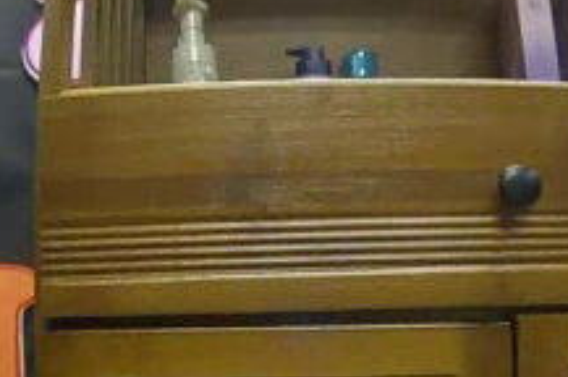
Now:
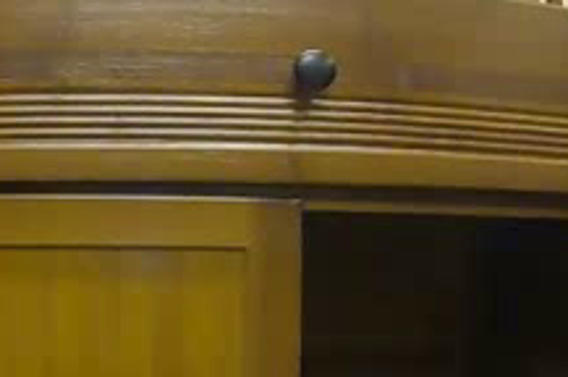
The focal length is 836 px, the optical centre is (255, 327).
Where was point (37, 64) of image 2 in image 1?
[234, 189]
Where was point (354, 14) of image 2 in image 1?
[550, 121]
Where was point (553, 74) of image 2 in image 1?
out of view
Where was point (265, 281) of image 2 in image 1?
out of view
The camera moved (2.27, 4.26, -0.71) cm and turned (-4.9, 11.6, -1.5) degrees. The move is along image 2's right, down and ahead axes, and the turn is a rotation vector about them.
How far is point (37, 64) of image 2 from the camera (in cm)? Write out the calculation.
In image 1: (234, 189)
Lens distortion: too large to triangulate
Depth by eye ~ 44.0 cm
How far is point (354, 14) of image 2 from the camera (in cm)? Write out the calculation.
In image 1: (550, 121)
Lens distortion: too large to triangulate
Depth by eye ~ 47.1 cm
